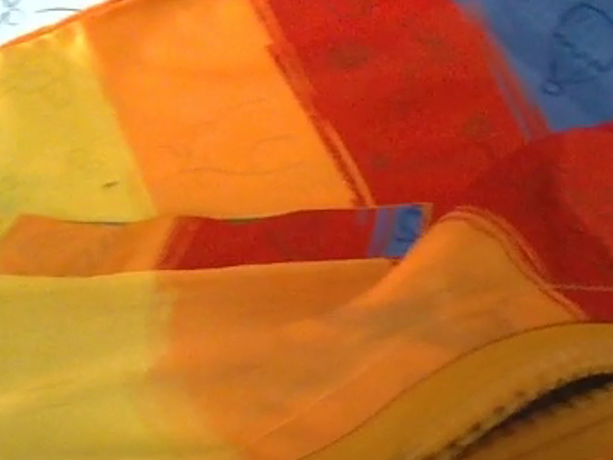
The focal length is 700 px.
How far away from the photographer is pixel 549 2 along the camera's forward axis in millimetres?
214

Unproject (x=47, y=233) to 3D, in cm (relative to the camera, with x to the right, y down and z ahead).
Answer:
(-8.1, 0.2, 23.3)

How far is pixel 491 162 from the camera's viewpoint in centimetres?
20.6

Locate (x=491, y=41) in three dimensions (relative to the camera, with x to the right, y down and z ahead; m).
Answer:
(0.058, -0.059, 0.216)

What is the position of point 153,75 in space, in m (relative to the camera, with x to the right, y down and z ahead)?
(-0.050, -0.051, 0.247)

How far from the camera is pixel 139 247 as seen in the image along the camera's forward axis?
0.21 metres

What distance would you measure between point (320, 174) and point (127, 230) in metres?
0.06

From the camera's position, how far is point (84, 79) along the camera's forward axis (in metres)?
0.25

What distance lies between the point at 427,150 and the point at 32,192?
0.13 meters

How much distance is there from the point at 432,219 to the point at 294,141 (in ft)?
0.18

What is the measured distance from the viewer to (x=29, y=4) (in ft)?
0.91

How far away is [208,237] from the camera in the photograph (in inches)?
8.22

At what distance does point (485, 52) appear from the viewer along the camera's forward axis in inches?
8.51

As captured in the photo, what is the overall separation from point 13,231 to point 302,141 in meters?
0.10

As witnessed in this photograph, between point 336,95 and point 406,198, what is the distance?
0.04 meters

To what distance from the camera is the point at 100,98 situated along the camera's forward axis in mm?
248

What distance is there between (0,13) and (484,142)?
0.19m

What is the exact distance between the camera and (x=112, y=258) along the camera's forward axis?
216 millimetres
